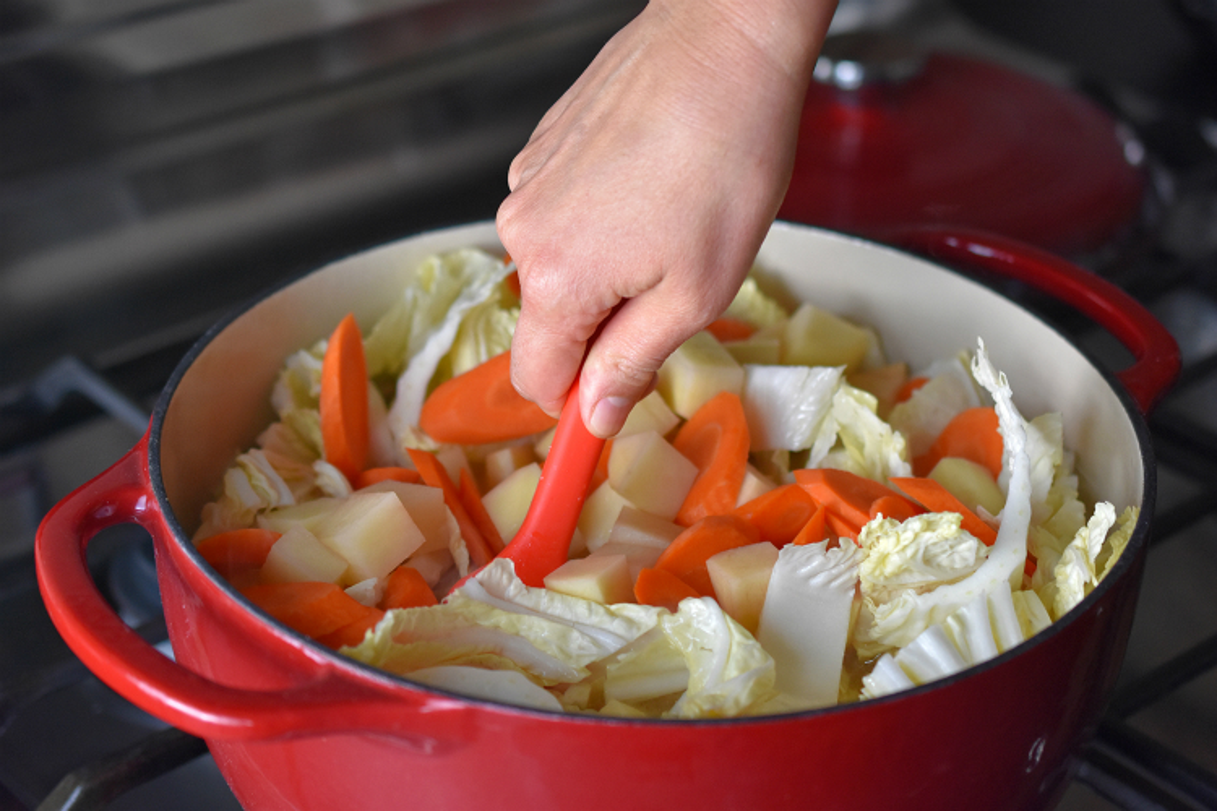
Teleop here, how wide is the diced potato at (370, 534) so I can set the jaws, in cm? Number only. 2.3
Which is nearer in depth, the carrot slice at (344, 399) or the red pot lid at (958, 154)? carrot slice
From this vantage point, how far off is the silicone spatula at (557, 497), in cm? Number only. 47.6
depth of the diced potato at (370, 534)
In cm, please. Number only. 46.4
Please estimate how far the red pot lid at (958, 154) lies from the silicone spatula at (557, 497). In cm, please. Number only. 27.0
